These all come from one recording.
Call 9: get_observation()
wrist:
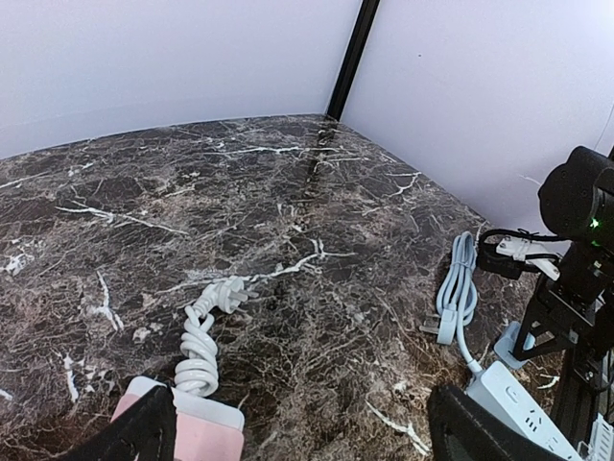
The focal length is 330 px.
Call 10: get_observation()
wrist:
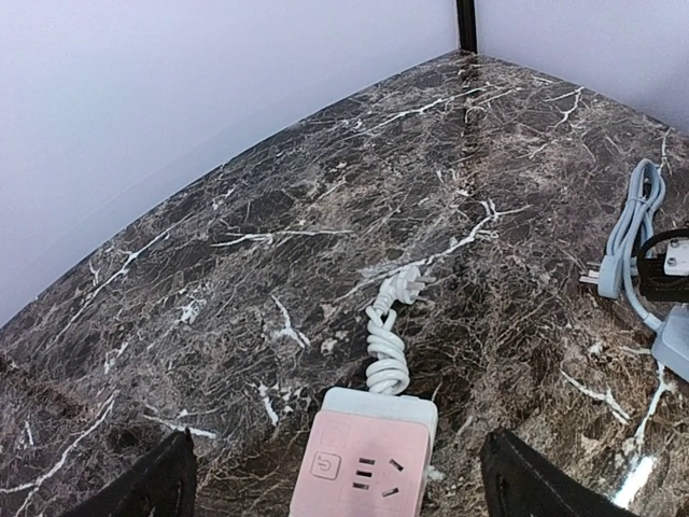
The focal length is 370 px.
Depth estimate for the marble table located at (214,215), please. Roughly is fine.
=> 0.47 m
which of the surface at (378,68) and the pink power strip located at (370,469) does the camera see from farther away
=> the surface at (378,68)
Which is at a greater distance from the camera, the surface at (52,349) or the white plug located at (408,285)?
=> the surface at (52,349)
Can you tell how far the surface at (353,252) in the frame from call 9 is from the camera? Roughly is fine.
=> 0.39 m
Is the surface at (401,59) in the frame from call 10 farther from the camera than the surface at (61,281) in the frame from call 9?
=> yep
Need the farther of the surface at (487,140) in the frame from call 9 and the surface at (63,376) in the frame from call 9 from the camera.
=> the surface at (487,140) in the frame from call 9
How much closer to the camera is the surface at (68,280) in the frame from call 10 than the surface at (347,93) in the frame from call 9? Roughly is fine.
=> 0.37 m
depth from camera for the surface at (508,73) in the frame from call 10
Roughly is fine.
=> 0.57 m
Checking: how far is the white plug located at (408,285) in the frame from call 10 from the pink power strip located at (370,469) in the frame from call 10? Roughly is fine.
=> 0.17 m
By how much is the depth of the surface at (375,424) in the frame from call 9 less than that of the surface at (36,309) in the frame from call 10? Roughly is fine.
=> 0.21 m
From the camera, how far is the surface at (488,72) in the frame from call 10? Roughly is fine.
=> 0.59 m
